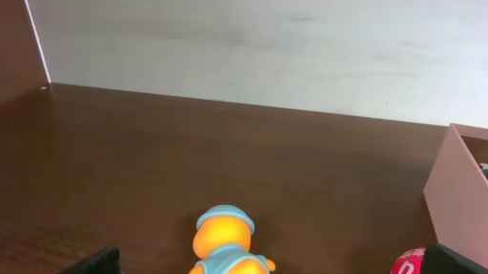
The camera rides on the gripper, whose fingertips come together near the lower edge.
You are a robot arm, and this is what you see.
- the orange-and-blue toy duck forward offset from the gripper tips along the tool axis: 10.6 centimeters
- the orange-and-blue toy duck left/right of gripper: Left
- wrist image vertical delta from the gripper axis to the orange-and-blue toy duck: Down by 11.8 centimeters
